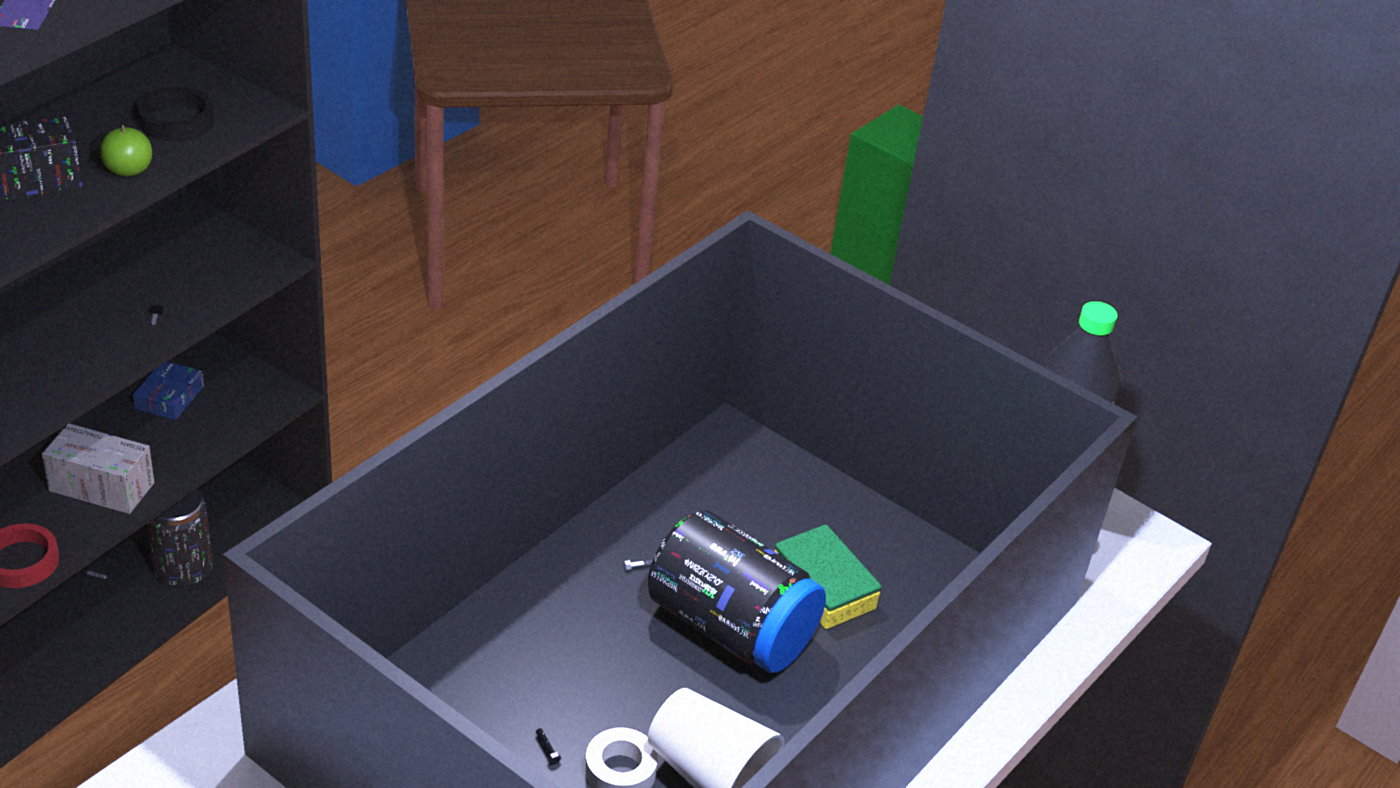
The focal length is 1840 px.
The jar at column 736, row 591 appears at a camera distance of 5 feet.
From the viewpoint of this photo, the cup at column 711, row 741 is 5 feet away.
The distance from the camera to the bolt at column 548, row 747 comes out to 5 feet.
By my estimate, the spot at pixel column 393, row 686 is 4 feet from the camera.
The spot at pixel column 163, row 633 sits 9 feet from the camera.
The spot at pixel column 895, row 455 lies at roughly 5 feet from the camera.
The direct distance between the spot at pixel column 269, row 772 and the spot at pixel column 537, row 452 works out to 1 foot.
